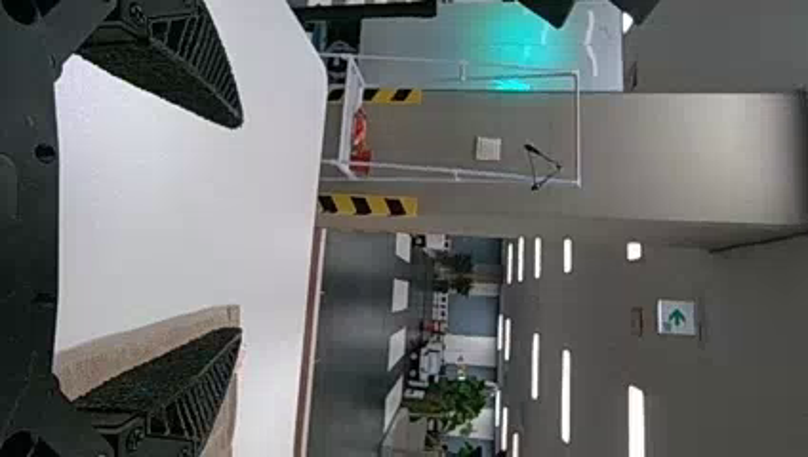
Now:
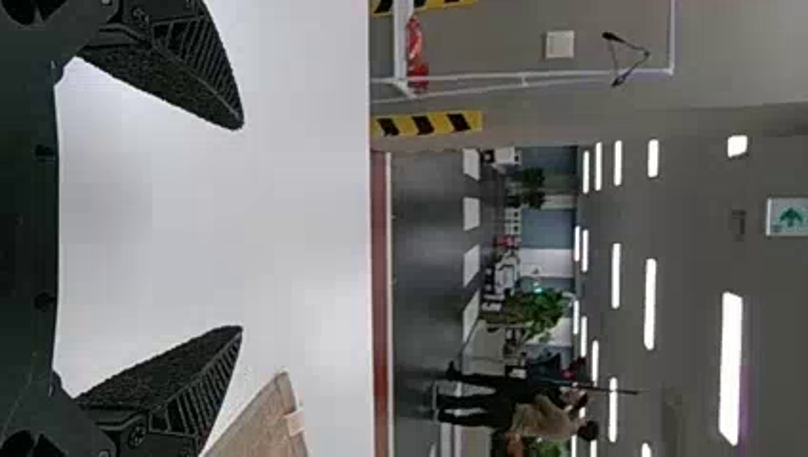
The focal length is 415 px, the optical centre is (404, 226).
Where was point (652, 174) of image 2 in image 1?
[567, 269]
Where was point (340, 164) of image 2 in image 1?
[286, 236]
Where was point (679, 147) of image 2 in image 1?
[589, 247]
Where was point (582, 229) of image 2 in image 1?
[505, 318]
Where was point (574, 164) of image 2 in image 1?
[499, 255]
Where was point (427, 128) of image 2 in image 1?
[365, 209]
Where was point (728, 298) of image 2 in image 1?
[633, 391]
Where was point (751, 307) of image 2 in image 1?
[651, 401]
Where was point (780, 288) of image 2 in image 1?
[673, 382]
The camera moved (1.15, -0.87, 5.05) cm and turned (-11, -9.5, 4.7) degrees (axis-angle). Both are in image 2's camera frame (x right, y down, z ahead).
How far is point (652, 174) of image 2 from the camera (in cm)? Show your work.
In image 1: (567, 269)
Lens distortion: small
Without the rotation = (567, 269) rotated by (11, 9.5, -4.7) degrees = (653, 172)
Parallax in y = 172 - 174 = -2 px, too small to triangulate
Depth by eye ≈ 570.9 cm
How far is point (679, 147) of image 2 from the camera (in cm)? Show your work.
In image 1: (589, 247)
Lens distortion: small
Without the rotation = (589, 247) rotated by (11, 9.5, -4.7) degrees = (680, 145)
Parallax in y = 145 - 147 = -2 px, too small to triangulate
Depth by eye ≈ 472.1 cm
